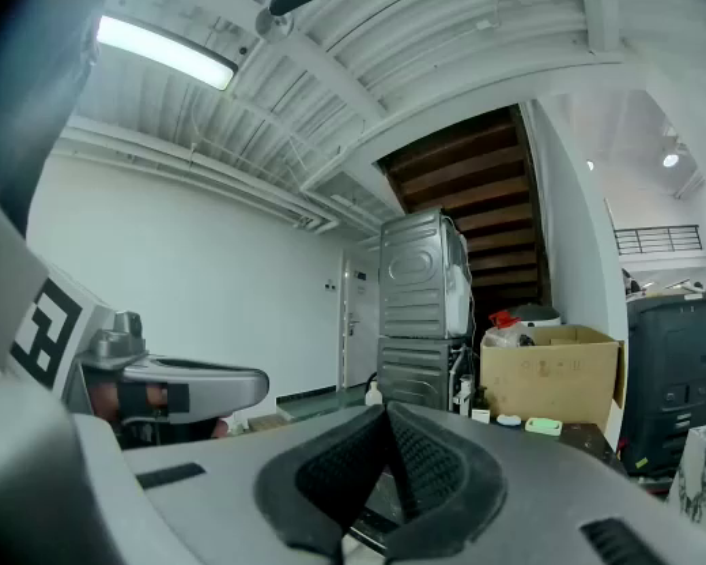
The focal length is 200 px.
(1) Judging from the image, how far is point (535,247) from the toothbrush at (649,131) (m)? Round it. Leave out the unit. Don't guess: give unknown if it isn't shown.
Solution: unknown
